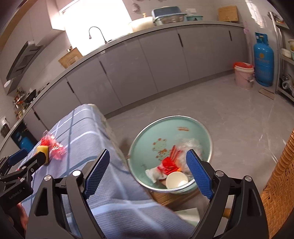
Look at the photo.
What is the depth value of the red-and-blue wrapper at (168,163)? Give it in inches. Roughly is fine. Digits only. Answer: 14
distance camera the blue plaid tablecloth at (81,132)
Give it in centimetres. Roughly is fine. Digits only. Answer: 28
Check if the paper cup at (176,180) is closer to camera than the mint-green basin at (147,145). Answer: yes
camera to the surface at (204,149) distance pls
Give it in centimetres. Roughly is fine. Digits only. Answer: 28
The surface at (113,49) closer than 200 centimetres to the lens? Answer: yes
